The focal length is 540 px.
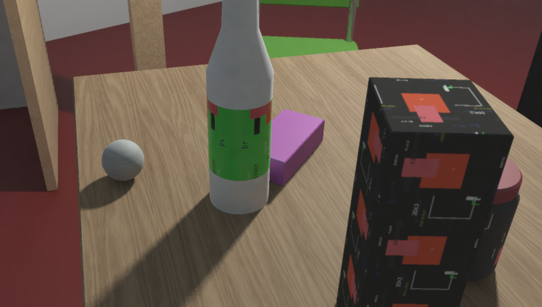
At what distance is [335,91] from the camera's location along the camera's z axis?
76.3 cm

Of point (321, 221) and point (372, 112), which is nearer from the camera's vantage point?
point (372, 112)

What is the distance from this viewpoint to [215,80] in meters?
0.46

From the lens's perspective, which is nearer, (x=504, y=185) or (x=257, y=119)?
(x=504, y=185)

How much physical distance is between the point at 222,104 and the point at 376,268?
8.20 inches

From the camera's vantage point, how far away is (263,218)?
519 mm

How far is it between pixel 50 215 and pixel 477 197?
184.8 centimetres

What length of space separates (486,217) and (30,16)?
2028mm

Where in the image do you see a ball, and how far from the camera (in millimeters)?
[123, 160], 536 millimeters

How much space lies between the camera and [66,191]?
201.8 cm

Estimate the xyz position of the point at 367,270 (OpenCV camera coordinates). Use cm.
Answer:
(5.8, 7.1, 32.2)

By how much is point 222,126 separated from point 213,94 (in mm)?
30

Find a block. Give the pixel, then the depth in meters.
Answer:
[293,142], 0.582 meters

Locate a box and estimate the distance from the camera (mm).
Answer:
(420, 192), 291 mm

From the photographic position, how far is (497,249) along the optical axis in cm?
43.8

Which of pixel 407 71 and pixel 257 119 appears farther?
pixel 407 71

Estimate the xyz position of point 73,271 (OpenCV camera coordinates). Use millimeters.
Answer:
(-617, 369, 1673)

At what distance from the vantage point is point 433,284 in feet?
1.08

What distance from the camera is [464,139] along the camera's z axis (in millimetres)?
273

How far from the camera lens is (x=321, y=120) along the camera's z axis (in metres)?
0.63
